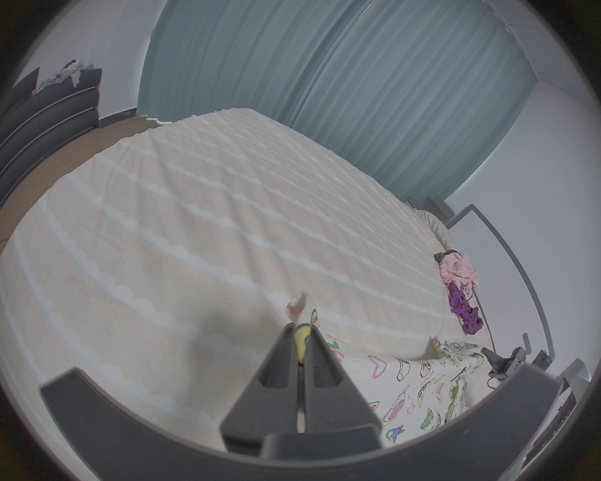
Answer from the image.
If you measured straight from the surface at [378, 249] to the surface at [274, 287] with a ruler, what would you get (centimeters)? 33.5 cm
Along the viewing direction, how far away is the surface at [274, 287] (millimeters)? 211 mm
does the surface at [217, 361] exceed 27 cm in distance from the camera no
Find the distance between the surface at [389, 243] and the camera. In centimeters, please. 48.9 cm
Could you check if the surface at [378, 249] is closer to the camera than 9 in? no
